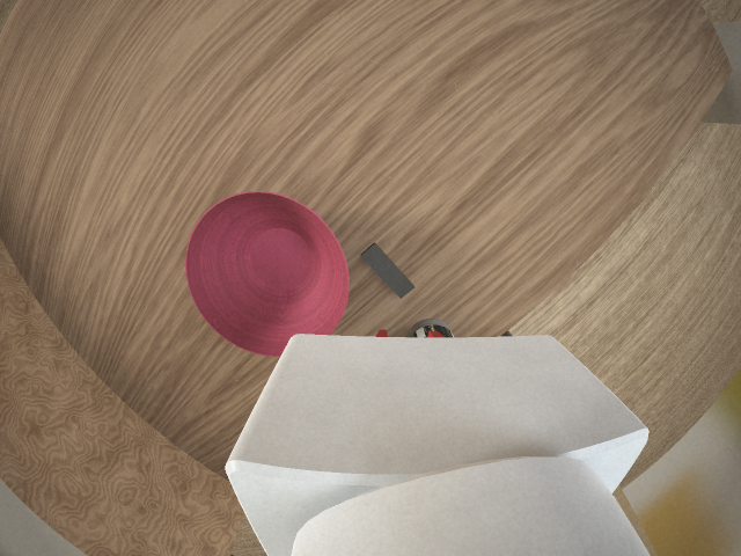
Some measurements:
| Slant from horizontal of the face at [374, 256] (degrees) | 1 |
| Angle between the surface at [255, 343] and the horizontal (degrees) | 70 |
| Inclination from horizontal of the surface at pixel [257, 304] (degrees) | 49 |
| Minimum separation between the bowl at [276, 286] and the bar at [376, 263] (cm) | 3.3 |
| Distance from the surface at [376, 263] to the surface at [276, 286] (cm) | 11.1 |
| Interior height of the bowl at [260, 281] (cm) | 6.3 |
